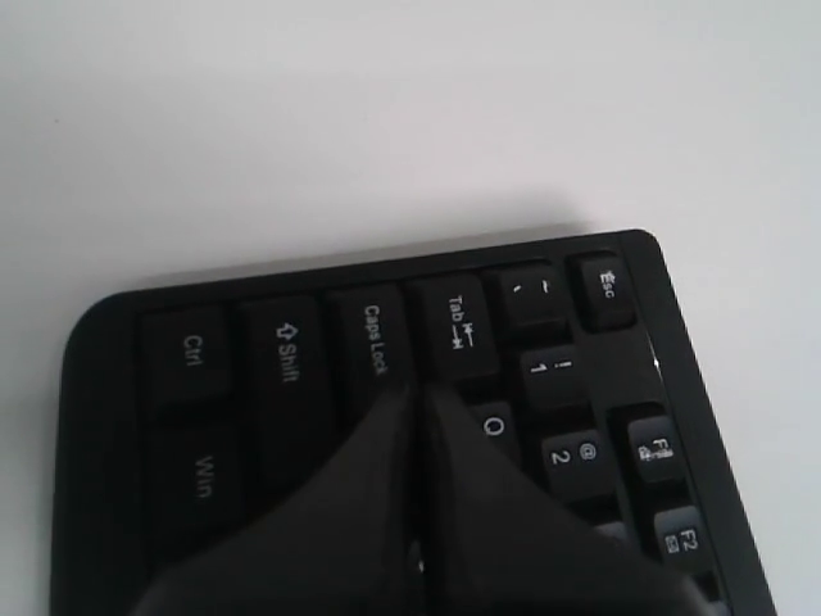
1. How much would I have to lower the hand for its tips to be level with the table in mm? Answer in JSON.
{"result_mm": 30}
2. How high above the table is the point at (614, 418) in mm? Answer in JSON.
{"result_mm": 19}
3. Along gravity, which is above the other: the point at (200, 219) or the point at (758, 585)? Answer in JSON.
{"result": "point at (758, 585)"}
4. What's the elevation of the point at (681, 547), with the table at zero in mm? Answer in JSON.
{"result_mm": 22}
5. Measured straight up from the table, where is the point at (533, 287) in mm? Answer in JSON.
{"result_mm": 21}
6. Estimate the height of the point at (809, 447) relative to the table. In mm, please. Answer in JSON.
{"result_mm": 0}
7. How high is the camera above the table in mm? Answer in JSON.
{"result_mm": 151}
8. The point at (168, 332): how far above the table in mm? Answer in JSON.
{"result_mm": 17}
